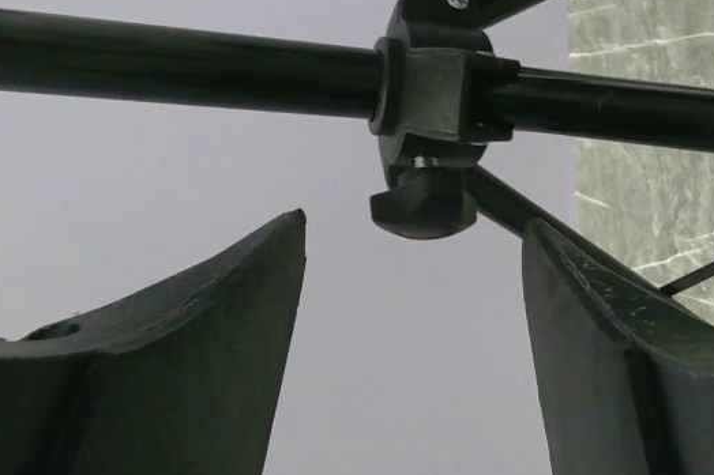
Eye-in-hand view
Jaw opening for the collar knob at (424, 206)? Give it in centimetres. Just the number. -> 1.8
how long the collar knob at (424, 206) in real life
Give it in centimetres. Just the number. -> 2.6
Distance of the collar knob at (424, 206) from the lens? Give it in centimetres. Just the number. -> 14.6
